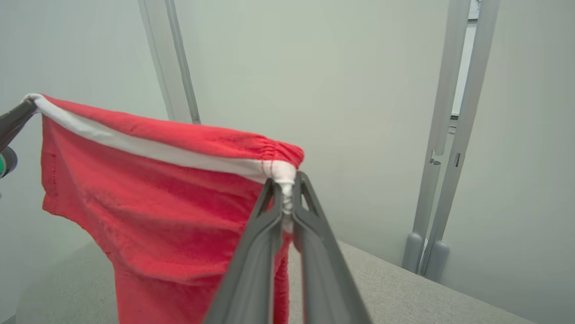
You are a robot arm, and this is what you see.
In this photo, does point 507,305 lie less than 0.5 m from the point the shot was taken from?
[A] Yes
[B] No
B
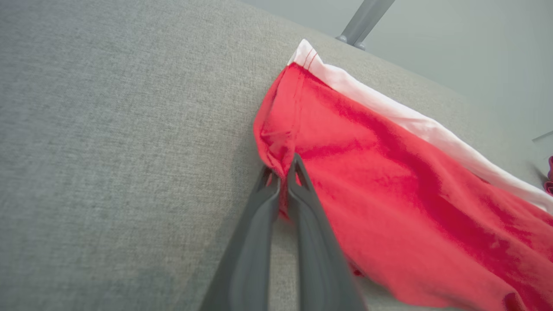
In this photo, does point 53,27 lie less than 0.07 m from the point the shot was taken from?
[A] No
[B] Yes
A
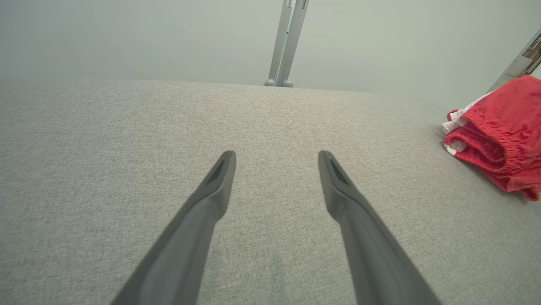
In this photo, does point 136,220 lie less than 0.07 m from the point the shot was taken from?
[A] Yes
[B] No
B
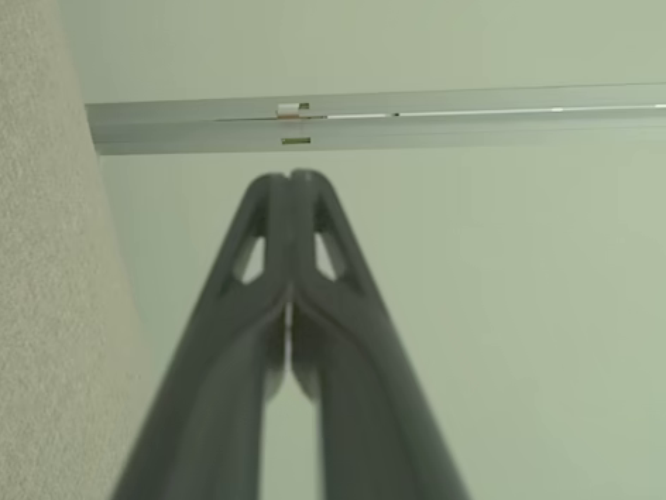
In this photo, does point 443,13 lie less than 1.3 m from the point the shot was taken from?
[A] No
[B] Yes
B
